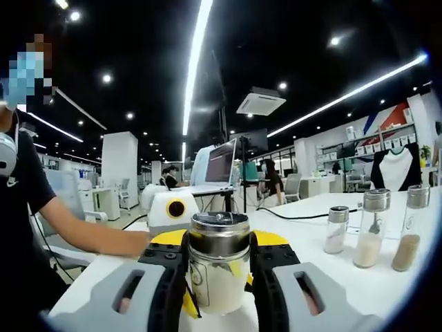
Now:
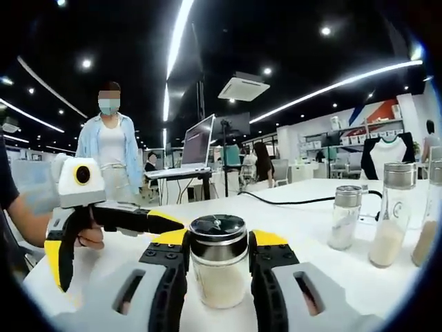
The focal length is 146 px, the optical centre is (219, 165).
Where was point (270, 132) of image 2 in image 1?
[287, 145]
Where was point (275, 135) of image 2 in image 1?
[293, 148]
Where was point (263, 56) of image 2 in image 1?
[278, 69]
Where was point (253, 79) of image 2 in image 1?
[269, 94]
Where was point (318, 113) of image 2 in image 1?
[333, 124]
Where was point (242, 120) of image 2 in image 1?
[260, 136]
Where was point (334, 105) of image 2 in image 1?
[349, 115]
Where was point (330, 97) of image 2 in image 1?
[344, 107]
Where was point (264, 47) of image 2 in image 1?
[277, 61]
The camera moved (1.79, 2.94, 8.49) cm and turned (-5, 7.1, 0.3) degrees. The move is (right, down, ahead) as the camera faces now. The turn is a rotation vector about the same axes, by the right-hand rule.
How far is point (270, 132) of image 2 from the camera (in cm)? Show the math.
In image 1: (287, 145)
Lens distortion: too large to triangulate
Depth ≈ 537.2 cm
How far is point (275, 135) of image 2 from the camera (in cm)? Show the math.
In image 1: (293, 148)
Lens distortion: too large to triangulate
Depth ≈ 537.6 cm
